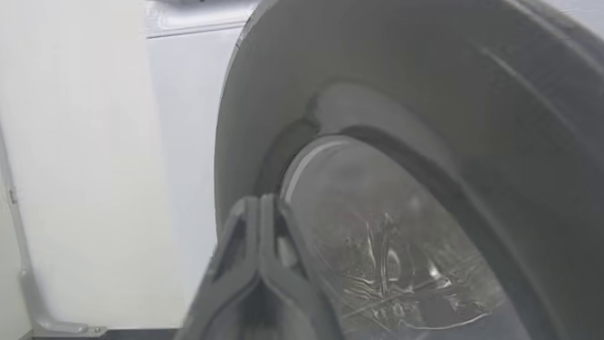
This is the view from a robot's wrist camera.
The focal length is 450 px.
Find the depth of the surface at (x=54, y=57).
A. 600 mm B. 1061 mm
B.
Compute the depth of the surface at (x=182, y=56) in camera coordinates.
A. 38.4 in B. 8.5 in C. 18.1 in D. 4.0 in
C.
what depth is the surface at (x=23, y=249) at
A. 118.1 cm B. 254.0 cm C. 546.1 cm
A.
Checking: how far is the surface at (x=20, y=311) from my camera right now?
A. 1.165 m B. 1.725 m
A.
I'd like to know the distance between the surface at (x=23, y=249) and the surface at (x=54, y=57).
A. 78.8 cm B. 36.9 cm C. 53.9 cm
C.
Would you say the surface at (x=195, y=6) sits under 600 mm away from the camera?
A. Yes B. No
A.
